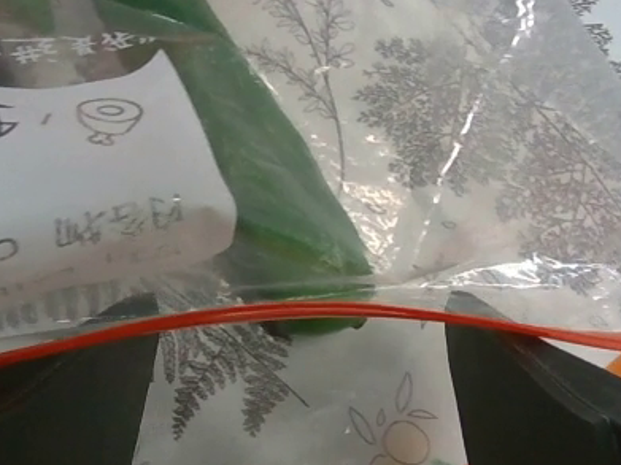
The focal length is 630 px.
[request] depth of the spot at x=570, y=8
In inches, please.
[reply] It's 7.7 in away.
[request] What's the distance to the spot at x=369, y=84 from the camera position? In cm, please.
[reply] About 18.3 cm from the camera.
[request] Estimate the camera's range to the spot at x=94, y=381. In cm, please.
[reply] It's about 10.6 cm away.
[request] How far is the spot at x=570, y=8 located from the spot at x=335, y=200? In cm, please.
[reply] About 10.0 cm, straight-line.
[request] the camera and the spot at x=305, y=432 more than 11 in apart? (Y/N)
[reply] N.
